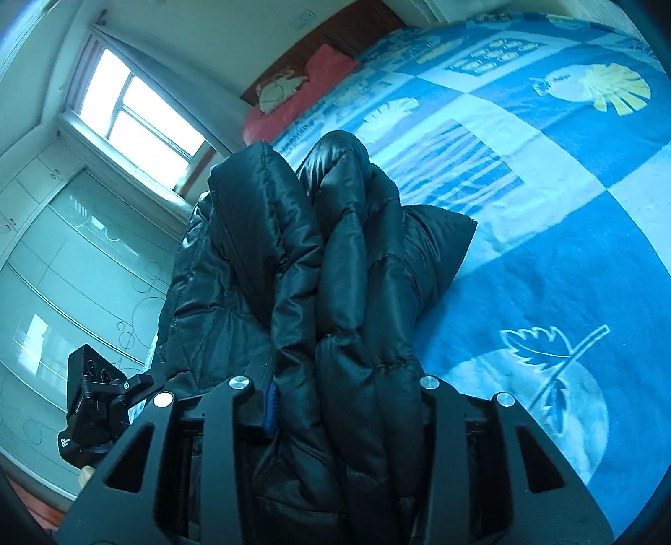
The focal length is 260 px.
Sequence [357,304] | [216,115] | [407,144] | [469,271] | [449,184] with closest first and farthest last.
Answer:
[357,304], [469,271], [449,184], [407,144], [216,115]

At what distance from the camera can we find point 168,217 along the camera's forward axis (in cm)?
211.9

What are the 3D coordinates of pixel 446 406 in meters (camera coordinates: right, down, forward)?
(0.032, 0.040, 0.063)

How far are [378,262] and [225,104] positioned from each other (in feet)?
6.176

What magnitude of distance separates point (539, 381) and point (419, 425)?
0.227ft

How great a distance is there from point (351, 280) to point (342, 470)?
0.070 meters

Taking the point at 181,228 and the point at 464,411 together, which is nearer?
the point at 464,411

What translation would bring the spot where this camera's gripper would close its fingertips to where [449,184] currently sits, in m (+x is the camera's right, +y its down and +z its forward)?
(0.089, -0.105, 0.052)

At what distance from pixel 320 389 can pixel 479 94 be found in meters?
0.326

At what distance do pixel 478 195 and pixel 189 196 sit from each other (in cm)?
247.2

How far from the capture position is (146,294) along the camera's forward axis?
1873 mm

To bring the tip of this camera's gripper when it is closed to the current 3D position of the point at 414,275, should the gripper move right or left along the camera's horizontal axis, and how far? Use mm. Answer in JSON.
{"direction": "right", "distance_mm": 33}

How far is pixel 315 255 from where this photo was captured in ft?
0.355

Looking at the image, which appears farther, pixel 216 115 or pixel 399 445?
pixel 216 115

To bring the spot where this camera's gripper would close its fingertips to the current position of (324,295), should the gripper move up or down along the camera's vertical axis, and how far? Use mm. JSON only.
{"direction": "up", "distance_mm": 27}

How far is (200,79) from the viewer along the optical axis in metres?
1.209

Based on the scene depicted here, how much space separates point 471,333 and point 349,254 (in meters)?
0.077

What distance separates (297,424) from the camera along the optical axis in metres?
0.077

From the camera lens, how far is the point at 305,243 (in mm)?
110

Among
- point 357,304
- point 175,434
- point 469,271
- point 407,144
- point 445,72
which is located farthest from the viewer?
point 445,72

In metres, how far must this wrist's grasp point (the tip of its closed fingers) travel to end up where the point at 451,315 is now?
0.064

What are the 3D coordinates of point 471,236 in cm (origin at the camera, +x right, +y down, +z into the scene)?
(7.6, -2.0, 13.0)

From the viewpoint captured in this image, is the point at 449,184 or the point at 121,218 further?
the point at 121,218

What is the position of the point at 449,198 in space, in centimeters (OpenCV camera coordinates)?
(8.5, -5.5, 17.5)

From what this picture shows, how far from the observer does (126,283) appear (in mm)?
1734

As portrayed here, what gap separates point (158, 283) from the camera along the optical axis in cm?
201.8

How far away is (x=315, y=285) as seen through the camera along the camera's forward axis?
0.104 meters
